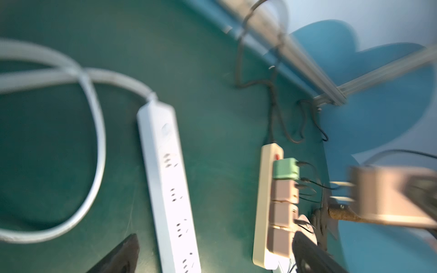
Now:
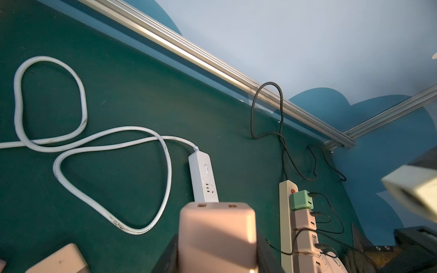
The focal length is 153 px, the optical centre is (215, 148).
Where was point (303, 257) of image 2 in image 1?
[279, 231]
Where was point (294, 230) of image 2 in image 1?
[273, 201]
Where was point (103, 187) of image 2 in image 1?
out of view
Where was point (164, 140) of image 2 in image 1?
[94, 84]
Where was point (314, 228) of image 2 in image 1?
[296, 201]
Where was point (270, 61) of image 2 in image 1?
out of view
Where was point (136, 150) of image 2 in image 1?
[31, 98]
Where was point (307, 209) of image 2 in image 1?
[291, 180]
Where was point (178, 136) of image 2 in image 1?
[120, 76]
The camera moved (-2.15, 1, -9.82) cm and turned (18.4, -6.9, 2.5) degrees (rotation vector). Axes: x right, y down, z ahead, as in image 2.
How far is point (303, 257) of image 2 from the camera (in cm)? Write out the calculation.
In image 1: (279, 231)
Lens distortion: small, but non-square pixels can throw off triangulation
Depth by eye: about 30.2 cm
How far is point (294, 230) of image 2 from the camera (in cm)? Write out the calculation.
In image 1: (273, 201)
Lens distortion: small, but non-square pixels can throw off triangulation
Depth by eye: about 34.9 cm
